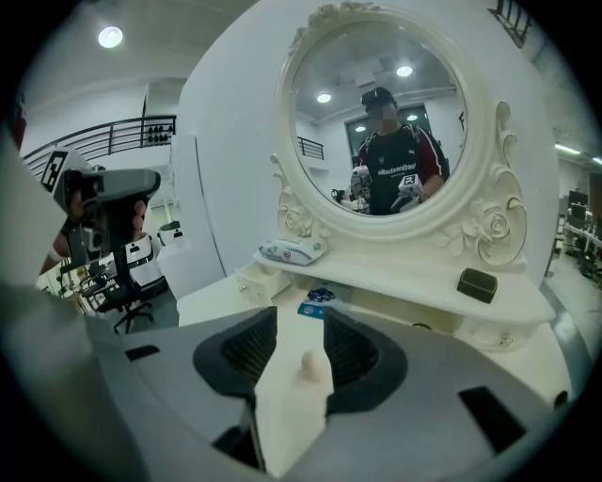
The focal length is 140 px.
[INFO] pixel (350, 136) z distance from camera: 31 cm
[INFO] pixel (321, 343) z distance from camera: 22 cm
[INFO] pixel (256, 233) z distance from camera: 74 cm
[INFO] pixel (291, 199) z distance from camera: 44 cm
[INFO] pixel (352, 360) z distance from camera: 7 cm
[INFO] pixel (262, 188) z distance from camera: 59 cm
